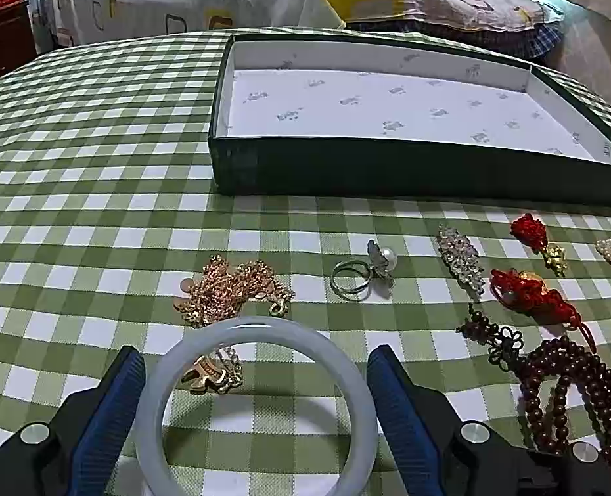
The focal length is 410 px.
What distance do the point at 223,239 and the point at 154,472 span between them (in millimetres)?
117

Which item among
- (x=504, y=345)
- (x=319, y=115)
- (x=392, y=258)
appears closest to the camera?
(x=504, y=345)

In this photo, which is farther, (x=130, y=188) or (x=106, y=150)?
(x=106, y=150)

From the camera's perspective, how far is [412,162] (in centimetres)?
20.8

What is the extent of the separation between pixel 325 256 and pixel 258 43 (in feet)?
0.836

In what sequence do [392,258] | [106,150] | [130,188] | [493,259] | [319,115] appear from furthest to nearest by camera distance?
[319,115]
[106,150]
[130,188]
[493,259]
[392,258]

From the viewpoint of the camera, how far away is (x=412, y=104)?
1.054 feet

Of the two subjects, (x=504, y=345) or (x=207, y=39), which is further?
(x=207, y=39)

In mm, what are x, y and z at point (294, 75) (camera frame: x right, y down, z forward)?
(-8, -158, 348)

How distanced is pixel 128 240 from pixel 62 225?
1.78 inches

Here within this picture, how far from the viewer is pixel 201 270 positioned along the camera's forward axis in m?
0.176

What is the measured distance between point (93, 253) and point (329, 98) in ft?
0.730

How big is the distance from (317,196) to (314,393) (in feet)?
0.374

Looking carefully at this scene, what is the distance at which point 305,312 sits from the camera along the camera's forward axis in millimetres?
164

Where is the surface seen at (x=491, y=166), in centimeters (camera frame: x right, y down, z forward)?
(10.7, -4.6, 21.2)

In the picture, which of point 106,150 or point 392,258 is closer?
point 392,258

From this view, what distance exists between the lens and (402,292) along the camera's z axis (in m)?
0.175

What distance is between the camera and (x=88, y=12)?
1.123m

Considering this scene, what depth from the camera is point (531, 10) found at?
112.9 centimetres

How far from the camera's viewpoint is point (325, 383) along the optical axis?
14.1 centimetres

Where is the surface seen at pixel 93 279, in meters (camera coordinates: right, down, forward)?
(-0.096, 0.014, 0.166)

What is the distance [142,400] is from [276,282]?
80 millimetres

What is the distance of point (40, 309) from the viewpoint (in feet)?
0.493
